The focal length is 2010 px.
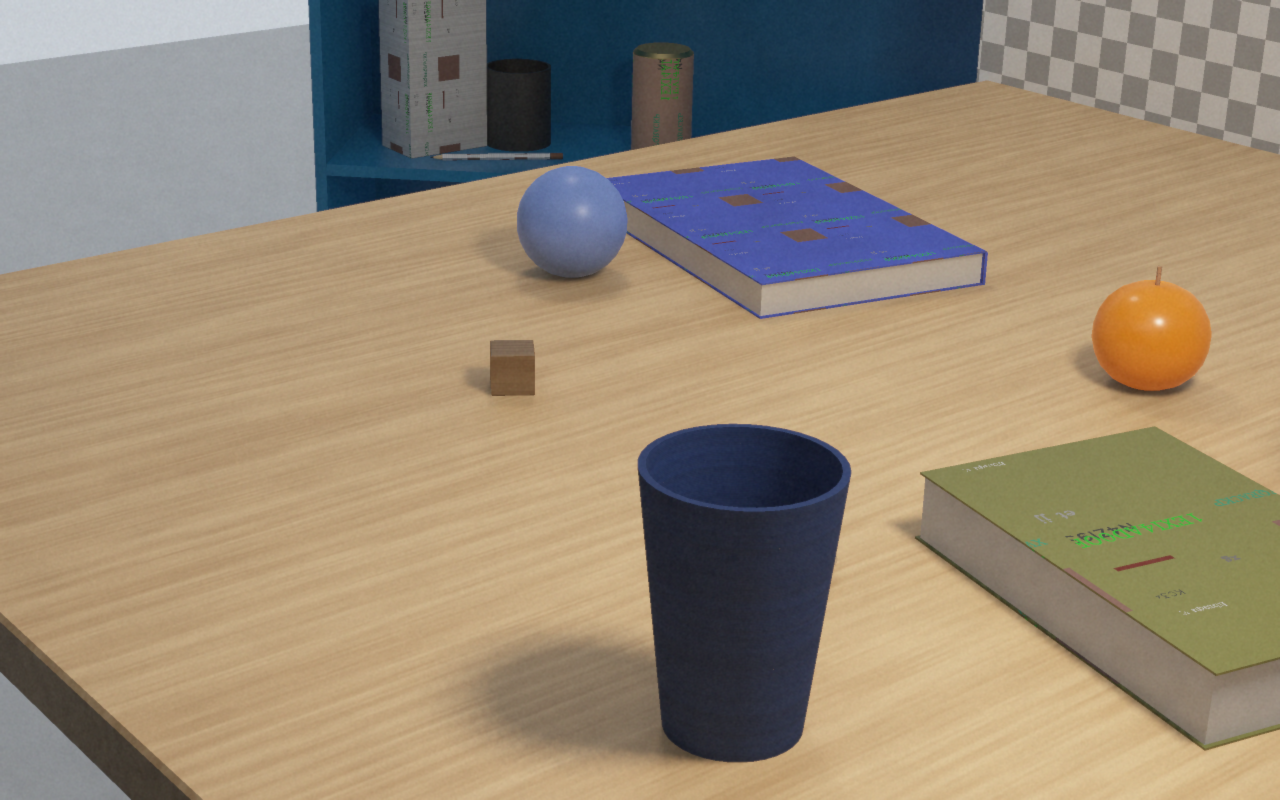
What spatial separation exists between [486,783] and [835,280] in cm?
53.6

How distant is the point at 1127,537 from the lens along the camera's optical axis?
0.827 m

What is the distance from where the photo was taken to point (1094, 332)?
1061mm

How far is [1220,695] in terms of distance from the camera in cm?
73.3

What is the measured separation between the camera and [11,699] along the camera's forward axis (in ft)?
7.755

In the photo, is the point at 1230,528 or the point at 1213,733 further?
the point at 1230,528

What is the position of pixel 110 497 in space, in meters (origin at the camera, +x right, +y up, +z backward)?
(-0.241, -0.044, -0.917)

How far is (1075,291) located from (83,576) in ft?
2.080

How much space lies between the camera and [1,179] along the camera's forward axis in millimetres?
4346

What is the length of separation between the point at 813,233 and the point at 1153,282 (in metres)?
0.248

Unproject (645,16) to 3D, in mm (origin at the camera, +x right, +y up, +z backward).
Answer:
(6, 440, -2309)

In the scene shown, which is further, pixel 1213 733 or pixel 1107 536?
pixel 1107 536

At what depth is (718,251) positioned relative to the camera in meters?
1.201

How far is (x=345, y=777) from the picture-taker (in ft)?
2.325

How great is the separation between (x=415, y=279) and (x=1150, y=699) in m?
0.582

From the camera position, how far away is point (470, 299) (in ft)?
3.860
